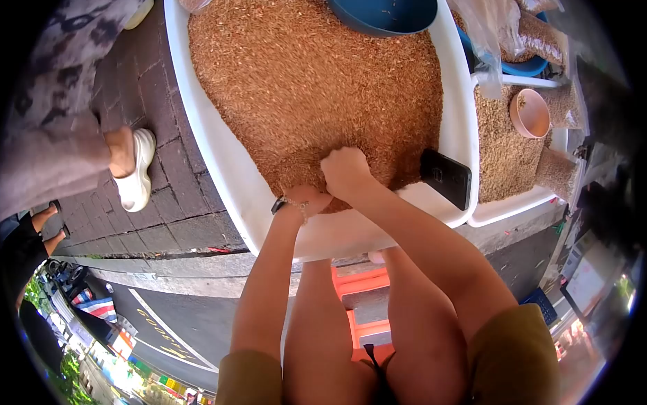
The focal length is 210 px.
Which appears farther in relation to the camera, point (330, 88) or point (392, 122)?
point (392, 122)

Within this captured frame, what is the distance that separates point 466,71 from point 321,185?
309 mm

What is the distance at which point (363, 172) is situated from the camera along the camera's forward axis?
31.9 cm

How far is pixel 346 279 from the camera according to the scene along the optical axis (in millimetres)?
708

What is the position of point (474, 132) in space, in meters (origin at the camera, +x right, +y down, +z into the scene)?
(0.223, -0.102, 0.245)

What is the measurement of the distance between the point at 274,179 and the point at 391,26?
357 mm

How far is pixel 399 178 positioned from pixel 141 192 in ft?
2.177

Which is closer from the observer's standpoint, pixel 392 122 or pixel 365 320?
pixel 392 122

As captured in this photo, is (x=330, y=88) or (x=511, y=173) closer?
(x=330, y=88)

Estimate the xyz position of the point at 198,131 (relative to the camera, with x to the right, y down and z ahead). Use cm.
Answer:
(-18.6, -10.5, 26.7)

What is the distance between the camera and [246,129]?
338 millimetres

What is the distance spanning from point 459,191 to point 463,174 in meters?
0.032

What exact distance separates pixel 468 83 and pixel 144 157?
0.702m

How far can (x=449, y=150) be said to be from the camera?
0.324m

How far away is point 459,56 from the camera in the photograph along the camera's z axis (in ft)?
0.636

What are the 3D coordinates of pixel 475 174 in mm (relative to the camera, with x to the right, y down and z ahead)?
(240, -42, 272)

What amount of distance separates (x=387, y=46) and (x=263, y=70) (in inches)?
7.16

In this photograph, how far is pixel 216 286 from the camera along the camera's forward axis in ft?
2.982

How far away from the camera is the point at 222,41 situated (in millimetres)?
202

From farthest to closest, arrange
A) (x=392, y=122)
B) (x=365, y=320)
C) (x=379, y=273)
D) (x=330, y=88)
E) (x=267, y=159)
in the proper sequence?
(x=365, y=320)
(x=379, y=273)
(x=267, y=159)
(x=392, y=122)
(x=330, y=88)

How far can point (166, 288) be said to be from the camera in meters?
0.976

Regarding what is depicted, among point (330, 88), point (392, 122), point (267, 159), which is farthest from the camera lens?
point (267, 159)

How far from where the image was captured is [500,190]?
0.374 metres
